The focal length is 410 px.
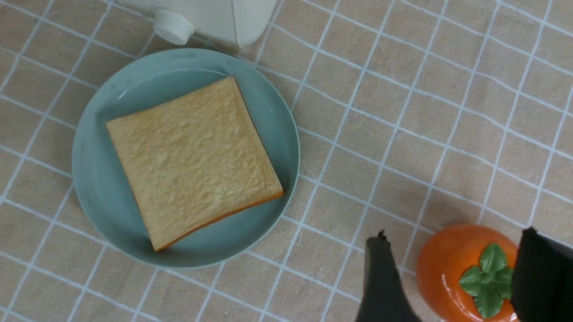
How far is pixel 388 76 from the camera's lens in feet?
1.269

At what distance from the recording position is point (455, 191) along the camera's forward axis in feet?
1.216

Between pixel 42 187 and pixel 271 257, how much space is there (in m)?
0.206

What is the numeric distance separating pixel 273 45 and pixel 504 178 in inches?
9.72

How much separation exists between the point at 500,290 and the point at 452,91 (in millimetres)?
183

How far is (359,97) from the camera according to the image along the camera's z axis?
0.382 m

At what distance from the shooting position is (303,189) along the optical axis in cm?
36.3

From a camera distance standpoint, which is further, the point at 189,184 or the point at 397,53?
the point at 397,53

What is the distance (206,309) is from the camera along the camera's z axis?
34.4 cm

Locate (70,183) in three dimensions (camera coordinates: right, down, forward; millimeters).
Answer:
(-194, 13, 353)

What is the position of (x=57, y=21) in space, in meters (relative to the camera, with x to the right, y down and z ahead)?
(-0.217, -0.135, 0.373)

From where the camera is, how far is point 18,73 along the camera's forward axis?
0.364m

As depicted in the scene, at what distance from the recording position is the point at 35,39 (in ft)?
1.212

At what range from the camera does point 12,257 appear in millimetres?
343

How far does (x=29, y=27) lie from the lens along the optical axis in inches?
14.61

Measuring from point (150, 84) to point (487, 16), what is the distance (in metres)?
0.330

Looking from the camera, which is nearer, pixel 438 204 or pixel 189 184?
pixel 189 184

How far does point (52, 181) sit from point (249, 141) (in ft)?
0.575

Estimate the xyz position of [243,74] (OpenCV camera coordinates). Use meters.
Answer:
(-0.046, -0.084, 0.363)

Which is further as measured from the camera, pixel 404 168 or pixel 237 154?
pixel 404 168

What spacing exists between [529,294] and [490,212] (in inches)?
11.57
